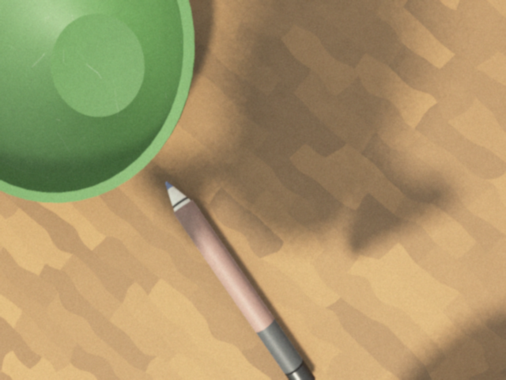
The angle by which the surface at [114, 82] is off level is 0°.
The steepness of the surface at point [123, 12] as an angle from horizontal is 39°.
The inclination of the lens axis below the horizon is 79°.
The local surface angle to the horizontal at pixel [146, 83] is 39°.
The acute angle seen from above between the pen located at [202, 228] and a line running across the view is 55°.
